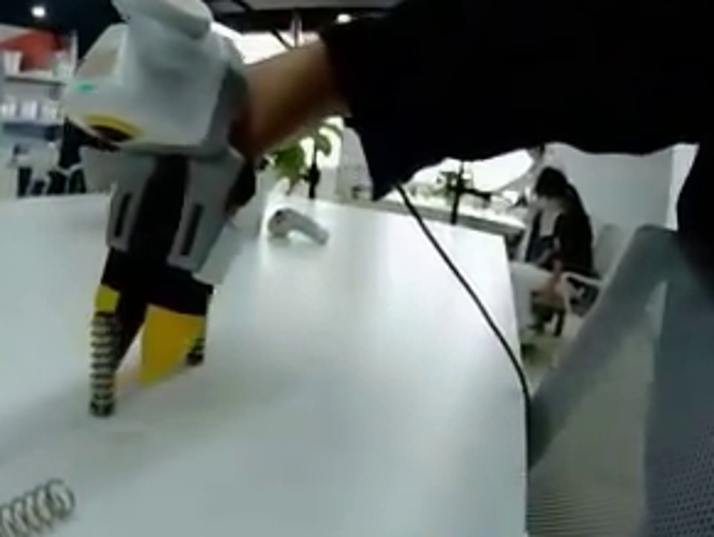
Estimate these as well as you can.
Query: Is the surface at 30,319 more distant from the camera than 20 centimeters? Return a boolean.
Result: true
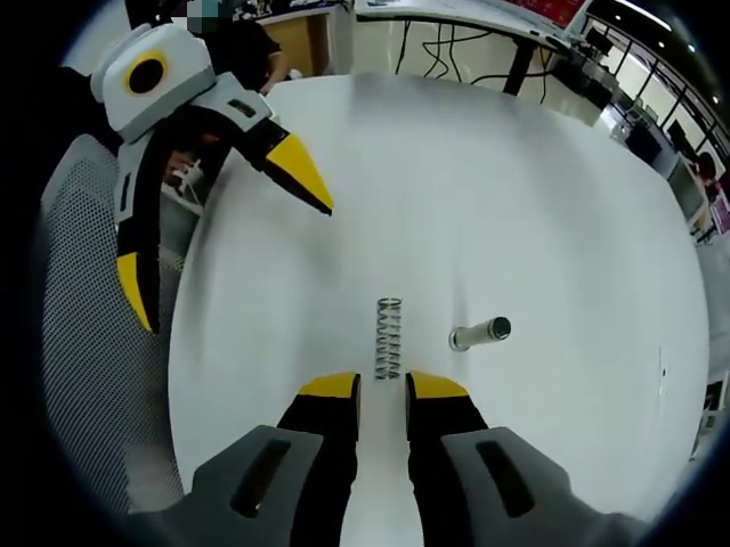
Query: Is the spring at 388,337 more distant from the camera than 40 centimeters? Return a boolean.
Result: false
